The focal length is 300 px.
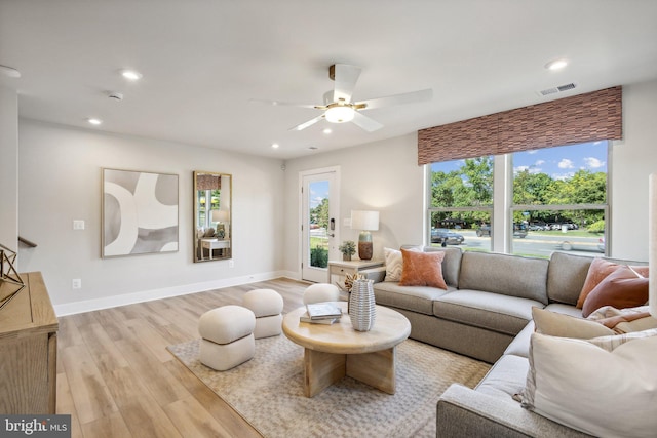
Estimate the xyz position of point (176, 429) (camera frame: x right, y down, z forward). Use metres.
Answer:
(-0.90, 1.24, 1.80)

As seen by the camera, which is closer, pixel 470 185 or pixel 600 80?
pixel 600 80

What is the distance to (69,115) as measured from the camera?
3.45 metres

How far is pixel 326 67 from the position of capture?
2.37 m

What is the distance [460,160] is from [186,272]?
4388 mm

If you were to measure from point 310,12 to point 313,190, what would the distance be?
13.1 feet

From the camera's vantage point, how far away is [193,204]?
493cm

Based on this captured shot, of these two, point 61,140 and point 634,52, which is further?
point 61,140

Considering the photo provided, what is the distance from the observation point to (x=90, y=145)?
402cm

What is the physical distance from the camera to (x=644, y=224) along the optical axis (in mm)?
2664

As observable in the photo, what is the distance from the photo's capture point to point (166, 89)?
278 centimetres

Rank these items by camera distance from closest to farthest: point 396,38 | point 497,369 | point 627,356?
point 627,356 < point 497,369 < point 396,38

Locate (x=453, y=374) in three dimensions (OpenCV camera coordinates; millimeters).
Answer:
(985, 1232, 2408)

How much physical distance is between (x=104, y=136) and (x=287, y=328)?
3.87 meters

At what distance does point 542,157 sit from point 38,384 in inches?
164

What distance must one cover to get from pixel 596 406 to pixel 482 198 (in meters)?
3.15

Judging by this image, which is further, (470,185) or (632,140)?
(470,185)

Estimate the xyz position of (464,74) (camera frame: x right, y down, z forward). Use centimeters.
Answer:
(111, -118, 250)

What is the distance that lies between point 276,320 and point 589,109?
365 cm

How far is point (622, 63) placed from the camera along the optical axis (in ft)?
7.59

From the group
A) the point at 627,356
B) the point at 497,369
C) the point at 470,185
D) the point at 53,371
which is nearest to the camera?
the point at 627,356

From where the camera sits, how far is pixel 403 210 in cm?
434

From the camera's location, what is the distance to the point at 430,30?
1.91 m
